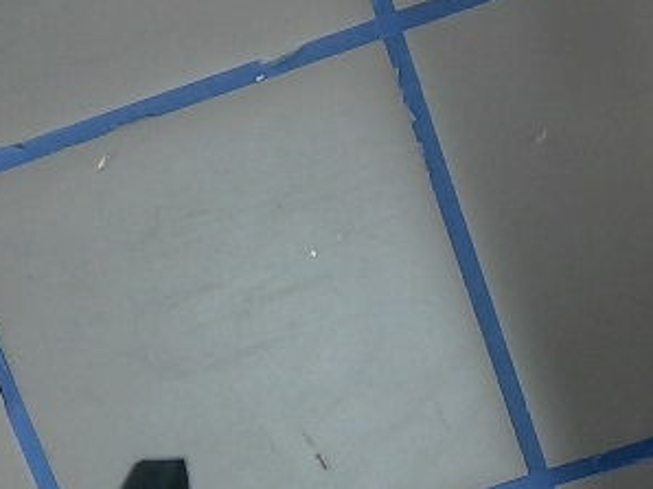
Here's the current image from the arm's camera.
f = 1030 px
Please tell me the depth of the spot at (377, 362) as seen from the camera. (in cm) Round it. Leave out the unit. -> 51
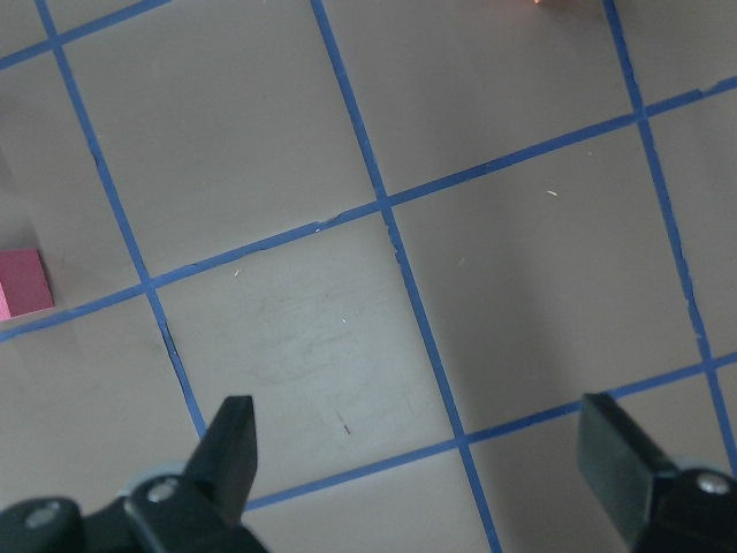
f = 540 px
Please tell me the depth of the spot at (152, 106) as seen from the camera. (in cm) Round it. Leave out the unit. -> 49
